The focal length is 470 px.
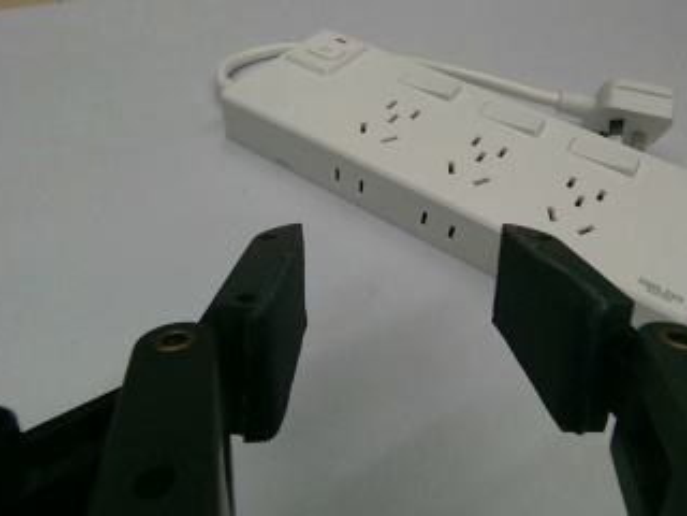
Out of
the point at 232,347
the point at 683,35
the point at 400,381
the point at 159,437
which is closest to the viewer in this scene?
the point at 159,437

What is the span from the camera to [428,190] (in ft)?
0.601

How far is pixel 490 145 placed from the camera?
0.201 m

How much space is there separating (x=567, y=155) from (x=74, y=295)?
0.679 feet

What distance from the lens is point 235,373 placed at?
0.254ft

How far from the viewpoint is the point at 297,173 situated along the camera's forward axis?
0.722 ft

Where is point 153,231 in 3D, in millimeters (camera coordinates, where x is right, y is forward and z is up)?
(-79, 198, 11)

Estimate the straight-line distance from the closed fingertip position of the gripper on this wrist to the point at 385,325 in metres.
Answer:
0.063

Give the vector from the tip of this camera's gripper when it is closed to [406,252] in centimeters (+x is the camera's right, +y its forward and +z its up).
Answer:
(1.0, 8.2, 0.9)

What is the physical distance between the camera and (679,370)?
0.063 metres

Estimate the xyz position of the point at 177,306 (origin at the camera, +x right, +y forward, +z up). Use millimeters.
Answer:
(-61, 176, -18)

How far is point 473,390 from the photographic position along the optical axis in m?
0.157

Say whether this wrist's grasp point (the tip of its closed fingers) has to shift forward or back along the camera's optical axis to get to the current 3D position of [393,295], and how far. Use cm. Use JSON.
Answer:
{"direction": "forward", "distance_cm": 6.9}

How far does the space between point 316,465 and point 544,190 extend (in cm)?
13.4

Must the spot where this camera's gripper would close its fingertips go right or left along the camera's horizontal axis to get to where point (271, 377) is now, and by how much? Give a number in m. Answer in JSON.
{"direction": "left", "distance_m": 0.029}

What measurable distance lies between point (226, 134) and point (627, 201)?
0.611ft

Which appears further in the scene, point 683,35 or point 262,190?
point 683,35

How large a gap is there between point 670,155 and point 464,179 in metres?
0.132

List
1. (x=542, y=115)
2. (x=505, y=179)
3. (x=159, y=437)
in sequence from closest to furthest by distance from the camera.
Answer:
(x=159, y=437) → (x=505, y=179) → (x=542, y=115)

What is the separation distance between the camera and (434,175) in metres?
0.188

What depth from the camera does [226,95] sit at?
22.0 cm

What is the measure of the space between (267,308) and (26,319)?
0.454 ft

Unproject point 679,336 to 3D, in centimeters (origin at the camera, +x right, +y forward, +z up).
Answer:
(5.3, 7.0, -1.2)

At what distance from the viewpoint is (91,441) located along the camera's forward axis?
69 mm

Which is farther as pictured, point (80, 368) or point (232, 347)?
point (80, 368)

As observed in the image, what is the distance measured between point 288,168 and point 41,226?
0.348 ft

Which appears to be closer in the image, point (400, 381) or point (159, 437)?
point (159, 437)
